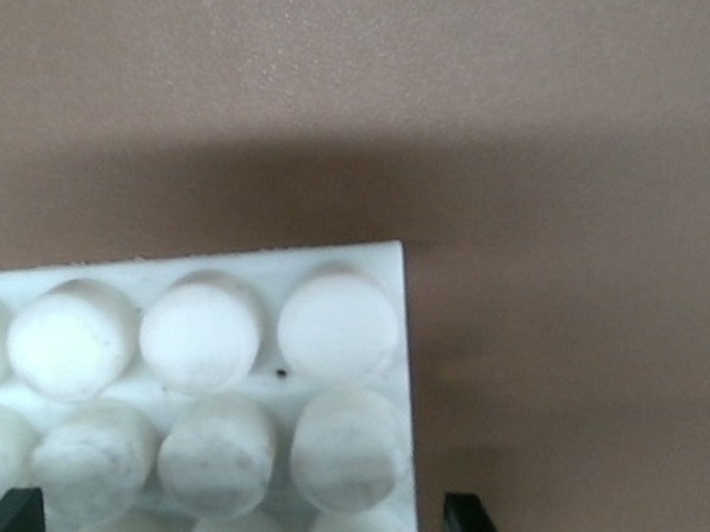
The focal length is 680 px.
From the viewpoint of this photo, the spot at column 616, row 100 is 16.2 cm away.
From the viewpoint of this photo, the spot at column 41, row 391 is 14.9 cm away.
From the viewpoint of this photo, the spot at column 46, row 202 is 16.3 cm away.
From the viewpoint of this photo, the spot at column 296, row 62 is 15.8 cm away.
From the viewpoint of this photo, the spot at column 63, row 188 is 16.3 cm away.
